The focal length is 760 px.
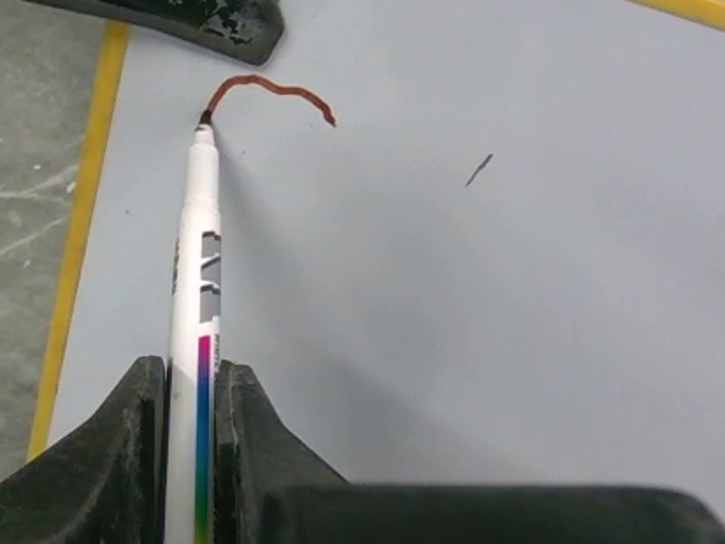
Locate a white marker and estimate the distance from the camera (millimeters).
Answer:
(195, 246), 159 millimeters

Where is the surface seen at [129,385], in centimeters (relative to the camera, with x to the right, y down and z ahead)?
(-4.0, 1.9, 12.5)

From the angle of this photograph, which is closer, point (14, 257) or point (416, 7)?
point (416, 7)

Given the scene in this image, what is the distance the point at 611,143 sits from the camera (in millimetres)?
219

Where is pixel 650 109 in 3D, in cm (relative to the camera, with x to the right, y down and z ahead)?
(7.3, -4.2, 21.3)

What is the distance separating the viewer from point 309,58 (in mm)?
195

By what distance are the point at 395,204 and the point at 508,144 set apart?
0.03 metres

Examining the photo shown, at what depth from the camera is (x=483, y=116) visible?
21.1 centimetres

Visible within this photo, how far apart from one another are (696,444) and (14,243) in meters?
0.30

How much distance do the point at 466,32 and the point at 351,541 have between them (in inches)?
7.01

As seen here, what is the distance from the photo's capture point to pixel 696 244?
24.4 cm

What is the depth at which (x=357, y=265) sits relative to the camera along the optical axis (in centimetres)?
23.8

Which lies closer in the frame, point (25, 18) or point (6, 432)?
point (6, 432)

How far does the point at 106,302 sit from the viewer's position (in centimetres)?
23.6

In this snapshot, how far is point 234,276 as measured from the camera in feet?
0.77

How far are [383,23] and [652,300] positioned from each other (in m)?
0.13

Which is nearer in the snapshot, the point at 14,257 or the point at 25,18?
the point at 14,257

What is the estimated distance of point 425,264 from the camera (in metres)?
0.24
